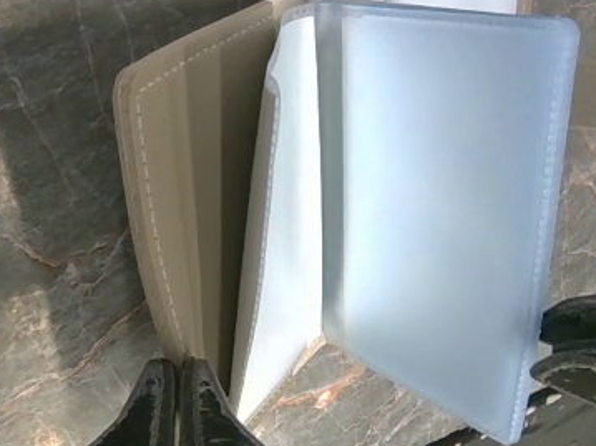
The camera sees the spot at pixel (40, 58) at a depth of 143 mm.
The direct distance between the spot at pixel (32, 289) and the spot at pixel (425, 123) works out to 93 mm.
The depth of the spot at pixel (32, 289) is 156 mm.
